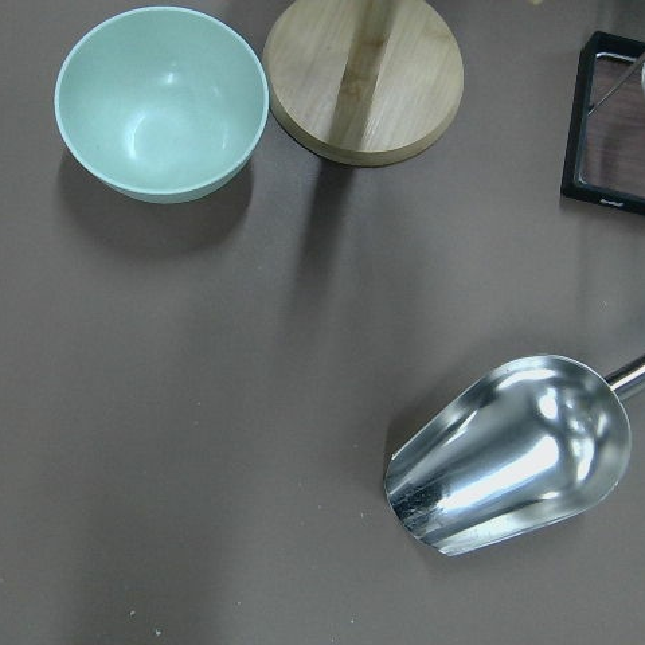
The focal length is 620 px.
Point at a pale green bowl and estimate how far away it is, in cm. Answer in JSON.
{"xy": [163, 94], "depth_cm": 44.0}
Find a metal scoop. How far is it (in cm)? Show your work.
Location: (531, 446)
Edge pixels: (529, 358), (580, 511)
Apparent size = √((580 - 529)² + (511 - 358)²) = 161 px
Physical size ≈ 9.5 cm
Distance from the camera = focal length × physical size / apparent size = 620 × 9.5 / 161 = 36.6 cm
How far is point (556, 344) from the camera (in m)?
0.427
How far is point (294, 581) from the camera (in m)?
0.384
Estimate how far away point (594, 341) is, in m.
0.429
